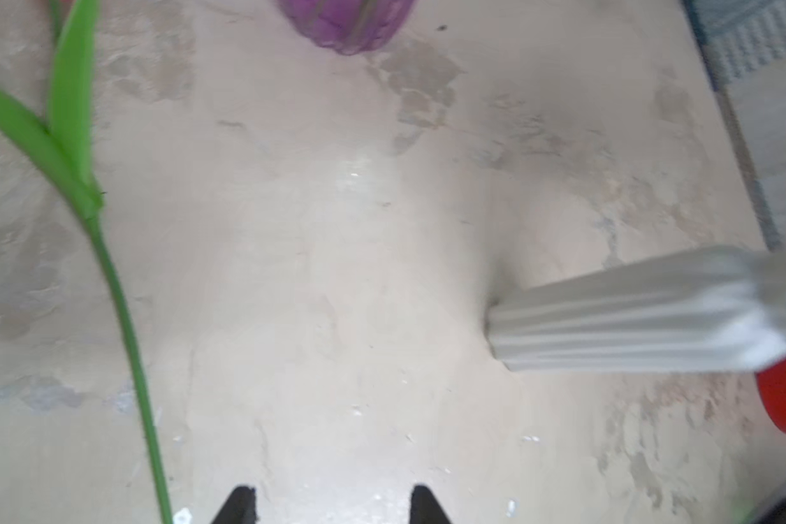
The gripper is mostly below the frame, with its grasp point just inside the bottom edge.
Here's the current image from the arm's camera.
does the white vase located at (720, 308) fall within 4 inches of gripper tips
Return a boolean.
False
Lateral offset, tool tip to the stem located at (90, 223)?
Left 5.2 inches
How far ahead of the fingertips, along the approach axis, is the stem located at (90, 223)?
6.0 inches
